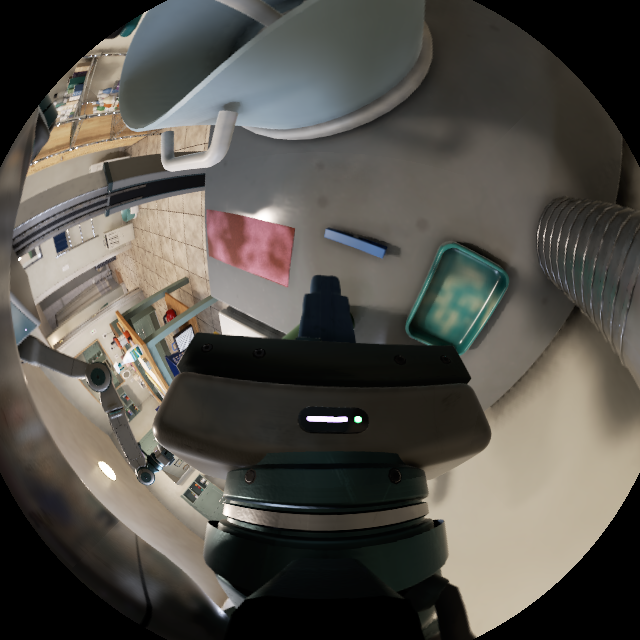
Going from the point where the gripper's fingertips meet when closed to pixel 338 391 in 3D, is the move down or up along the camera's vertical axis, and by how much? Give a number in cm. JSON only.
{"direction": "down", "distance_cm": 4.7}

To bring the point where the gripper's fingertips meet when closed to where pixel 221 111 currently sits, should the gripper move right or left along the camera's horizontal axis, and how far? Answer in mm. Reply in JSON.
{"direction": "left", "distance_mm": 60}

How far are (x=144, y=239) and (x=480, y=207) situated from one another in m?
3.283

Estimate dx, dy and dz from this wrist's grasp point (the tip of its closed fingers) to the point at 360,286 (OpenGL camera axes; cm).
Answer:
(4.6, 1.6, -9.5)

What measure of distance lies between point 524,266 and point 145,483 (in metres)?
1.024

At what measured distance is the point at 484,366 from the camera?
22.9cm

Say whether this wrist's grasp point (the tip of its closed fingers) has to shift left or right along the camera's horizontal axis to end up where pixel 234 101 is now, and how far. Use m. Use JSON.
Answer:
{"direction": "left", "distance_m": 0.053}

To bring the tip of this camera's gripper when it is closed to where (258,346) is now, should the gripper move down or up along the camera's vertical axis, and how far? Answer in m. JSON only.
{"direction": "down", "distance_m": 0.035}

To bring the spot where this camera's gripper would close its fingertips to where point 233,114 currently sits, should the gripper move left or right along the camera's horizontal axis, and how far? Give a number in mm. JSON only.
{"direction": "left", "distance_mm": 53}

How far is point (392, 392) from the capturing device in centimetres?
6.1

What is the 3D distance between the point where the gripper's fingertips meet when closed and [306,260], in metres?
0.122

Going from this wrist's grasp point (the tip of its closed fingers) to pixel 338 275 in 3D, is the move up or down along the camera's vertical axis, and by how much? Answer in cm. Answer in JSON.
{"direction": "up", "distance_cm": 3.0}

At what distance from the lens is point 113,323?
239.2cm

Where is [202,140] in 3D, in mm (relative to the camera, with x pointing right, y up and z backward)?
(-885, 1353, -1027)

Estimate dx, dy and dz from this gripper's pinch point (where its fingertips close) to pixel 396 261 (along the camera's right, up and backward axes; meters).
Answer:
(0.081, 0.040, -0.059)

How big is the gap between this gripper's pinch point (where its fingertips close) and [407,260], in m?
0.114

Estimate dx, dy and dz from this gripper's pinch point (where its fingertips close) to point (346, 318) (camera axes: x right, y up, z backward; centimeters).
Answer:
(1.0, -2.5, 4.9)

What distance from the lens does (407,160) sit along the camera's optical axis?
158mm

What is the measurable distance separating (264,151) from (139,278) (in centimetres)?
395.8

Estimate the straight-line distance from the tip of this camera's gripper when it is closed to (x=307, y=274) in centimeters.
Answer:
12.6
